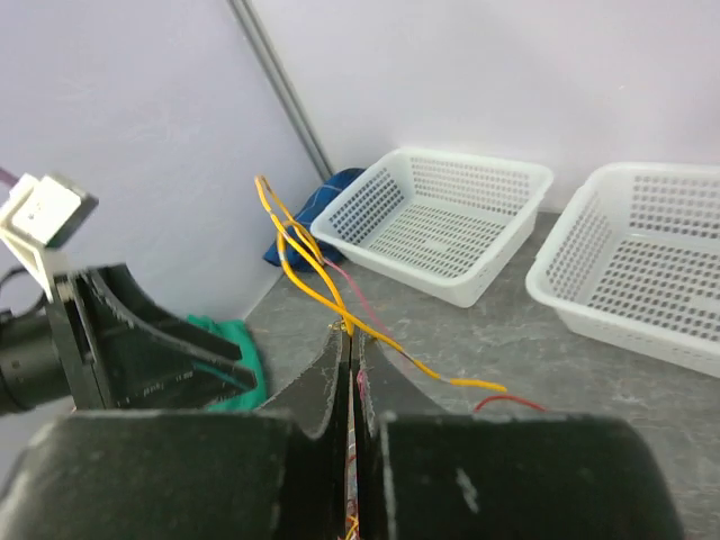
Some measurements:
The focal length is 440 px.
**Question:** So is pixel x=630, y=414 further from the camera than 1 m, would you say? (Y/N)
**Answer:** N

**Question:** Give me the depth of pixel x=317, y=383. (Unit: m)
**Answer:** 0.092 m

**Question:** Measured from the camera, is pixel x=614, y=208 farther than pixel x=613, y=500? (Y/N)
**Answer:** Y

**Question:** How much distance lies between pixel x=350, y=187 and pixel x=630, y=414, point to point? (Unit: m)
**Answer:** 0.566 m

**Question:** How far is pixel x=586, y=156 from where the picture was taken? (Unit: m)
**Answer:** 0.662 m

